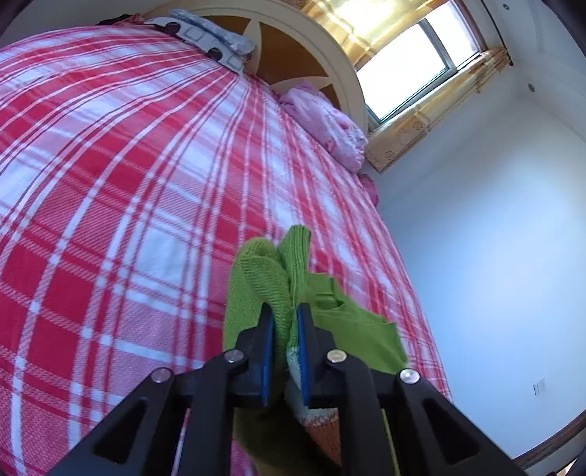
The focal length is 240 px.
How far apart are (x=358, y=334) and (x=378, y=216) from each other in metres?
0.901

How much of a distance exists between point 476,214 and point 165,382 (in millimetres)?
1986

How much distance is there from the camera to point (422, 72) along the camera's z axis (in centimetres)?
130.3

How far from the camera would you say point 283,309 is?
0.114 m

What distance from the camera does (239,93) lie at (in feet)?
2.222

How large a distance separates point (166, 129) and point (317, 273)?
29.4 centimetres

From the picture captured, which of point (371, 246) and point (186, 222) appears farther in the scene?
point (371, 246)

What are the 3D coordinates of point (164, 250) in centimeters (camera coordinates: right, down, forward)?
(-10.6, 0.9, 17.6)

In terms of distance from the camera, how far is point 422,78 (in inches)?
52.75

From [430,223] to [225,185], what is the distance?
1.868 m

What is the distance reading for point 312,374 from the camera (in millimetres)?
72

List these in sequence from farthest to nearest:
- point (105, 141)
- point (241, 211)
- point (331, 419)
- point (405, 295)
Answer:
1. point (405, 295)
2. point (241, 211)
3. point (105, 141)
4. point (331, 419)

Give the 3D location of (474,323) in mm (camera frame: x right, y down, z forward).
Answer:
(1147, 516, 1093)

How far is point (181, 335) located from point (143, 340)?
0.030m

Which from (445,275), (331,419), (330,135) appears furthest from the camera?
(445,275)

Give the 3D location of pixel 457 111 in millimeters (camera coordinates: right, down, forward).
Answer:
(1421, -1105, 1469)

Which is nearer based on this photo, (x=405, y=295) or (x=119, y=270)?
(x=119, y=270)

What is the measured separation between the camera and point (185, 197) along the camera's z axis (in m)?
0.228

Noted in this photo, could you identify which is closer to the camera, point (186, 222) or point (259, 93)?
point (186, 222)

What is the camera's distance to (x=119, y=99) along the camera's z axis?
228mm

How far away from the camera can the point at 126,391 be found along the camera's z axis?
93 mm

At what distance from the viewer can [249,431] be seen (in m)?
0.086

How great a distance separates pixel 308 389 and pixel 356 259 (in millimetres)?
449
